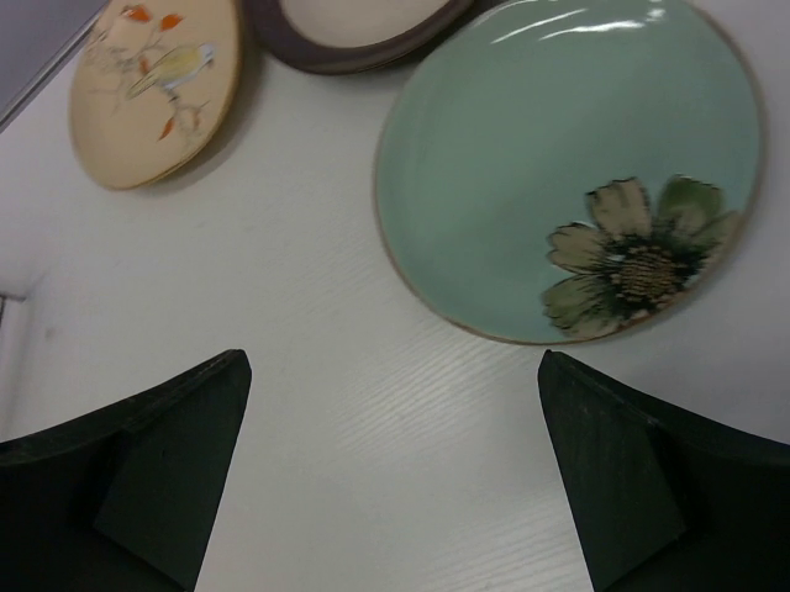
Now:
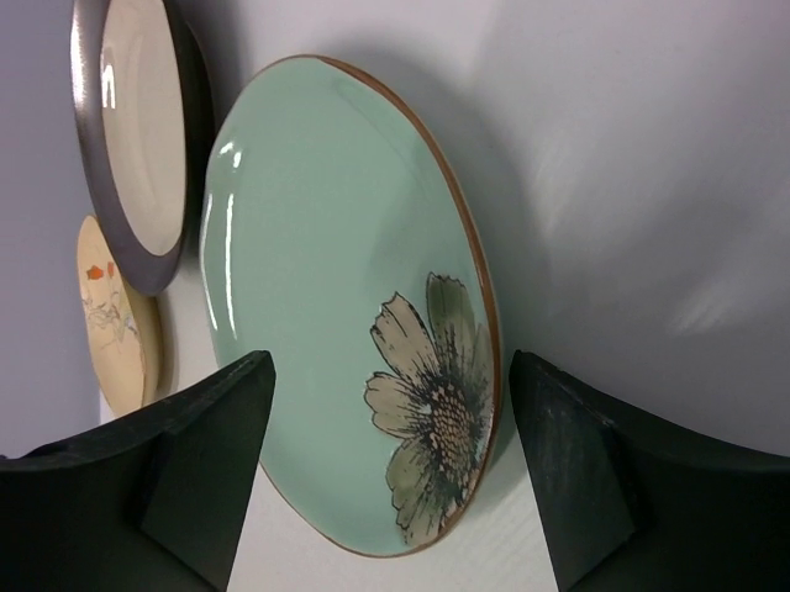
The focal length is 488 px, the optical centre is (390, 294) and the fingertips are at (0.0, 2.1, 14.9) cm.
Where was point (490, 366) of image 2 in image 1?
[726, 237]
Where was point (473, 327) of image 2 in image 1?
[713, 213]
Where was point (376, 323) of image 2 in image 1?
[597, 191]
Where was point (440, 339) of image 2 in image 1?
[662, 216]
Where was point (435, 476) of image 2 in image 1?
[609, 300]
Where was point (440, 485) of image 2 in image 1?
[616, 305]
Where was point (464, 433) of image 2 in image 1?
[664, 274]
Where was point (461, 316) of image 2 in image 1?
[697, 206]
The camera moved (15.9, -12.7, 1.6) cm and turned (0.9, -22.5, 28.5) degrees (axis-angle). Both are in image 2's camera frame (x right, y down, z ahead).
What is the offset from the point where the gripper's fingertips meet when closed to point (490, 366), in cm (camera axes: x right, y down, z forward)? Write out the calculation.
Same point in image 1: (726, 237)
Lens distortion: small
With the camera's turn undone = (726, 237) rotated by (-0.9, 22.5, -28.5) degrees = (1008, -64)
Shift in x = 1008 - 490 = 518 px
Pixels from centre = 1008 - 390 = 618 px
Depth = (focal length * move right - pixels from centre * move ahead) / shift = (488 * 15.9 - 618 * 1.6) / 518 = (7759.2 - 988.8) / 518 = 6770.4 / 518 = 13.1 cm
Right of the camera = (x - centre x) * depth / focal length = (490 - 390) * 13.1 / 488 = 2.7 cm
Down from the camera = (y - centre y) * depth / focal length = (366 - 294) * 13.1 / 488 = 1.9 cm
Offset = (right, down, depth) - fingertips = (2.7, 1.9, 13.1) - (0.0, 2.1, 14.9) = (2.7, -0.2, -1.8) cm
Between the fingers? maybe
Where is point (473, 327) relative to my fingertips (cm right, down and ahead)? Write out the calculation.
Same point in image 1: (713, 213)
Lens distortion: small
With the camera's turn undone = (713, 213) rotated by (-0.9, 22.5, -28.5) degrees = (964, -78)
Shift in x = 964 - 473 = 491 px
Pixels from centre = 964 - 390 = 574 px
Depth = (focal length * move right - pixels from centre * move ahead) / shift = (488 * 15.9 - 574 * 1.6) / 491 = (7759.2 - 918.4) / 491 = 6840.8 / 491 = 13.9 cm
Right of the camera = (x - centre x) * depth / focal length = (473 - 390) * 13.9 / 488 = 2.4 cm
Down from the camera = (y - centre y) * depth / focal length = (327 - 294) * 13.9 / 488 = 0.9 cm
Offset = (right, down, depth) - fingertips = (2.4, 0.9, 13.9) - (0.0, 2.1, 14.9) = (2.4, -1.2, -1.0) cm
Between the fingers? maybe
